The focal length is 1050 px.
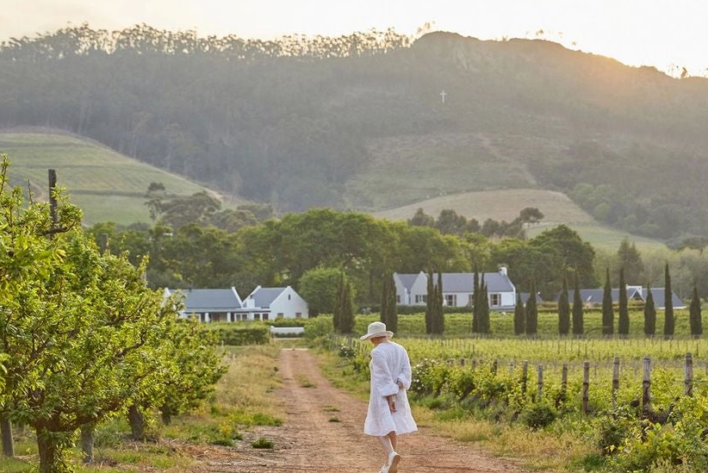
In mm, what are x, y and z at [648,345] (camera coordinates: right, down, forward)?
(18071, 6664, 64931)

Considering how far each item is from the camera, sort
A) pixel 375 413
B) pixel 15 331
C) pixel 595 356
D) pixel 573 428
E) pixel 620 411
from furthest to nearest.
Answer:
pixel 595 356
pixel 573 428
pixel 620 411
pixel 375 413
pixel 15 331

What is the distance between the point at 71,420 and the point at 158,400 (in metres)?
6.69

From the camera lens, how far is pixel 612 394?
19.5m

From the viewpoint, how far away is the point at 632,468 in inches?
588

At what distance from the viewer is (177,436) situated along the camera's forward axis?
21.4 meters

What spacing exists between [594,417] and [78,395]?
34.5 ft

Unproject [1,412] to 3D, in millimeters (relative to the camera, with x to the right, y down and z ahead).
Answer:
(-4020, 2003, 11977)

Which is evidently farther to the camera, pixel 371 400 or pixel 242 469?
pixel 242 469

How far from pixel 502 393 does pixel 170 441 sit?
8.18 meters

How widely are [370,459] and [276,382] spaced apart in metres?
23.5

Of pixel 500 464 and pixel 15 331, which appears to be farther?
pixel 500 464

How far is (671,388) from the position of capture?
18.1 metres

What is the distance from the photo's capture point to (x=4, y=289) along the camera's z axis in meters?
7.56

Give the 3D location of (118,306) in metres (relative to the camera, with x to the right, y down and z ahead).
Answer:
(-3.15, 0.93, 14.04)

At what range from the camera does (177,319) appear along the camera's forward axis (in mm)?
25486

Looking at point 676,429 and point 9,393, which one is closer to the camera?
point 9,393

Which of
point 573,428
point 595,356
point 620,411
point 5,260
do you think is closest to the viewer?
point 5,260

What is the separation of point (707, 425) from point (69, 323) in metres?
8.83

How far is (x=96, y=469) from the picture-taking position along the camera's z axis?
15.2 m

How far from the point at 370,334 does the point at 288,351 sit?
60013mm

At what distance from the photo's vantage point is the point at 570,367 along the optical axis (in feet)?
151

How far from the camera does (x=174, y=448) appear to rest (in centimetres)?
1894
